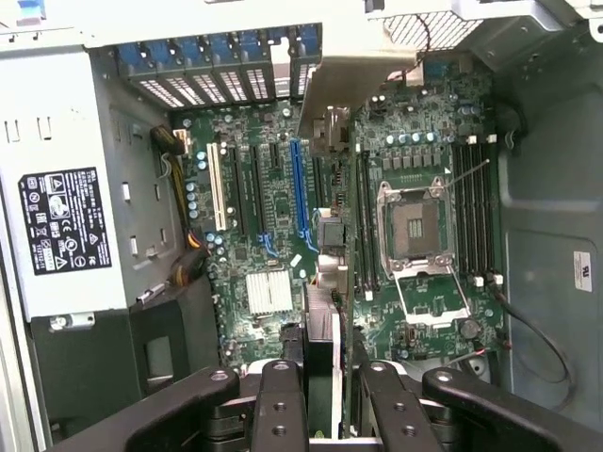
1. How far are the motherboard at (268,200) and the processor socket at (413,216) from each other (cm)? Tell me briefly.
About 14.9 centimeters.
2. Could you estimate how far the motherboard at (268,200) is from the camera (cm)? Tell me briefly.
The depth is 38.0 centimeters.
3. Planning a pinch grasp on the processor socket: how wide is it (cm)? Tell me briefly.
Maybe 7.7 centimeters.
